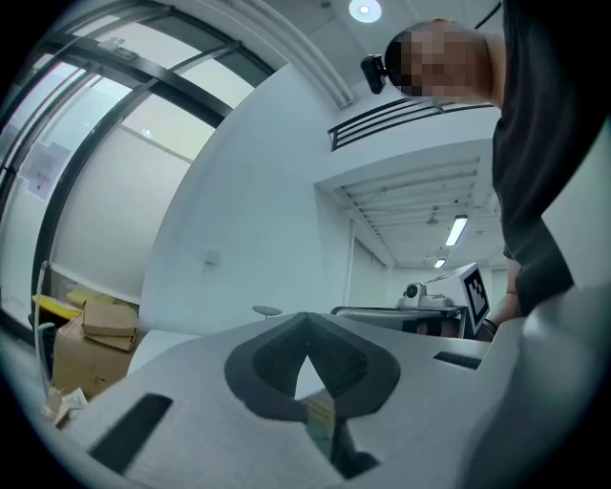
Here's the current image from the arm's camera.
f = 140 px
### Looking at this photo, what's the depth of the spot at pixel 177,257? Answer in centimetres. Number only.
69

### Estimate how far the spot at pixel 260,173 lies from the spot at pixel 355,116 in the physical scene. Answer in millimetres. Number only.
2236

